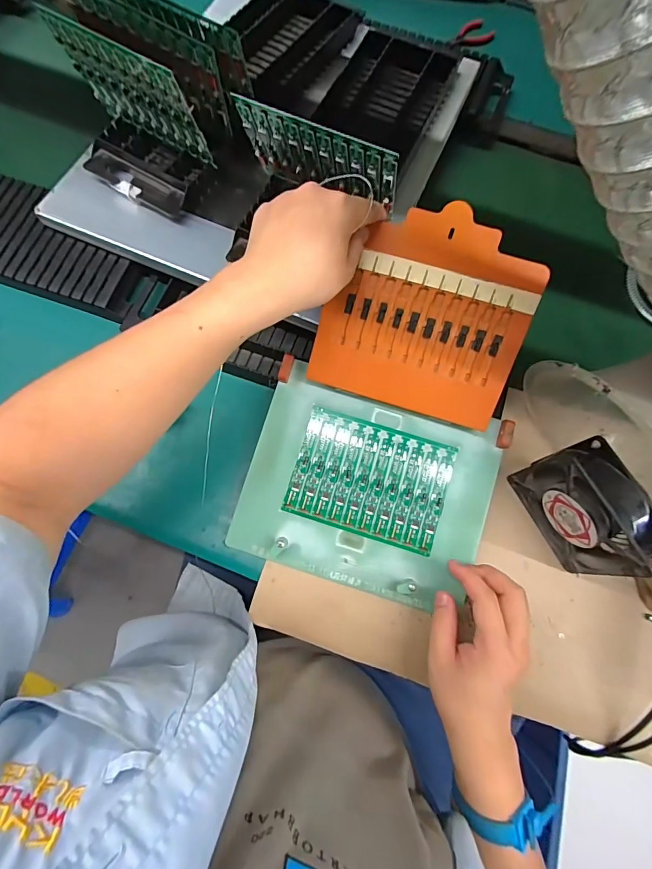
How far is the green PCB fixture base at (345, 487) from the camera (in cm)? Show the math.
Edges: (252, 455), (483, 524)
Real span: about 26.2 cm
Apparent span = sqrt((483 - 252)^2 + (524 - 455)^2) = 241 px
Focal length: about 400 px
Depth = focal length * real span / apparent span = 400 * 26.2 / 241 = 43.5 cm
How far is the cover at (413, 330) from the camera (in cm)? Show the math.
Edges: (467, 202), (383, 404)
Real span: about 21.9 cm
Apparent span = sqrt((467 - 383)^2 + (404 - 202)^2) = 219 px
Depth = focal length * real span / apparent span = 400 * 21.9 / 219 = 40.0 cm
